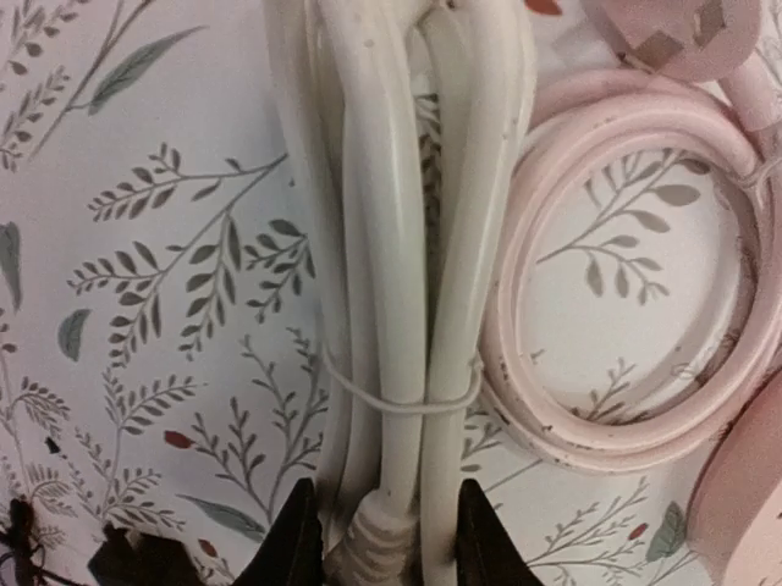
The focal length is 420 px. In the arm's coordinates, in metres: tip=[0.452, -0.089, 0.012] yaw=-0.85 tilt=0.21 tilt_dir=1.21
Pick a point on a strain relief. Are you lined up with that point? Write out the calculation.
Strain relief: pixel (376, 537)
Spot straight below the gripper: (389, 502)
Offset right in the image ≈ 0.000 m
Offset up in the image ≈ 0.007 m (as if seen from straight overhead; perspective puts the point's pixel below the landing spot)
Image right, in the arm's axes = (cos(yaw), sin(yaw)) = (cos(-0.85), sin(-0.85)) = (0.660, -0.751)
Image up, in the arm's axes = (-sin(yaw), cos(yaw)) = (0.751, 0.660)
Move = offset right · image right + offset up · image up = 0.000 · (0.660, -0.751) + 0.007 · (0.751, 0.660) = (0.005, 0.005) m
New position = tip + move = (0.452, -0.089) + (0.005, 0.005) = (0.457, -0.084) m
Length of the move = √(0.005² + 0.005²) = 0.007 m
Lined up (within 0.02 m)? 0.007 < 0.02, so yes
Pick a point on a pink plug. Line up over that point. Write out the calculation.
Pink plug: pixel (683, 25)
Spot straight below the gripper: (389, 502)
Offset right in the image ≈ 0.074 m
Offset up in the image ≈ 0.120 m
Image right, in the arm's axes = (cos(yaw), sin(yaw)) = (cos(-0.85), sin(-0.85)) = (0.660, -0.751)
Image up, in the arm's axes = (-sin(yaw), cos(yaw)) = (0.751, 0.660)
Move = offset right · image right + offset up · image up = 0.074 · (0.660, -0.751) + 0.120 · (0.751, 0.660) = (0.139, 0.024) m
New position = tip + move = (0.452, -0.089) + (0.139, 0.024) = (0.591, -0.065) m
Length of the move = √(0.139² + 0.024²) = 0.141 m
Lined up before the move (within 0.02 m)? 0.141 ≥ 0.02, so no
